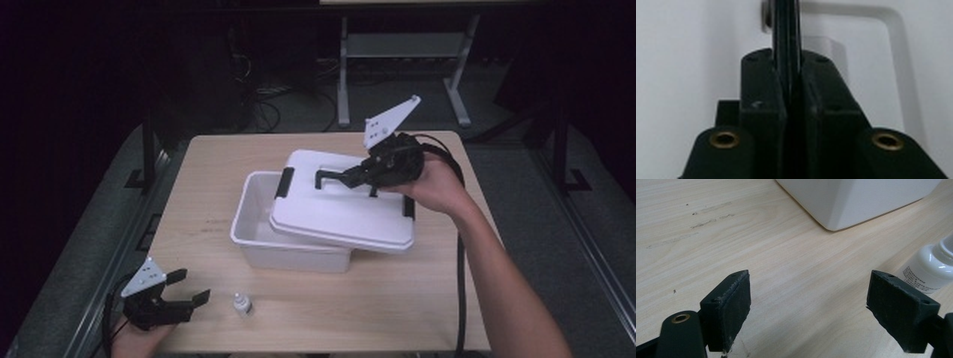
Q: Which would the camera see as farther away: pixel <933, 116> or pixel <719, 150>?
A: Pixel <933, 116>.
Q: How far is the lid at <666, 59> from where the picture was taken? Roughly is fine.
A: About 5 inches.
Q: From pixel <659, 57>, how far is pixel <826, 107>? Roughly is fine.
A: About 3 inches.
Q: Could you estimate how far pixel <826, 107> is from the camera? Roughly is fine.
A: About 3 inches.
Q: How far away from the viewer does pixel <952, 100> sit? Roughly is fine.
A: About 6 inches.
